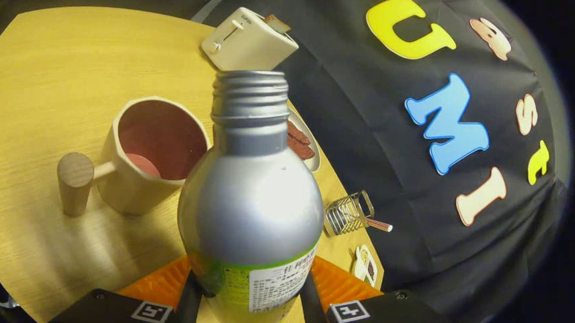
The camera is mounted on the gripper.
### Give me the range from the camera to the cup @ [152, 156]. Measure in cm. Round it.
21 cm

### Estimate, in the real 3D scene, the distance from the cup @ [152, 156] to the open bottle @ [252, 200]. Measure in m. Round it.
0.20 m

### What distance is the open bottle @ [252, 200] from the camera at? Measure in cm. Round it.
7 cm

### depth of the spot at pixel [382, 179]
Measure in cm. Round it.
75 cm

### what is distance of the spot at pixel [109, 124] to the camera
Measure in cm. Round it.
21 cm

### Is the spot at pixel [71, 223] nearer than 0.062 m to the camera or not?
no

